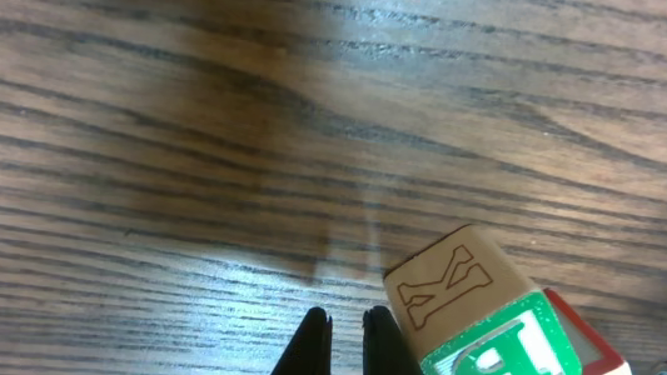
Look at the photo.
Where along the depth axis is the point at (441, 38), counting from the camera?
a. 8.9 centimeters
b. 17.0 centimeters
a
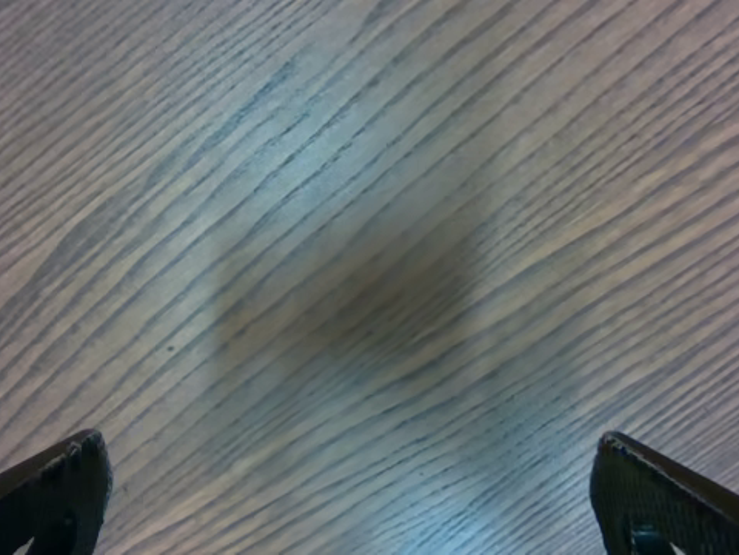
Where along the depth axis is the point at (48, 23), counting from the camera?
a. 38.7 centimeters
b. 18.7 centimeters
b
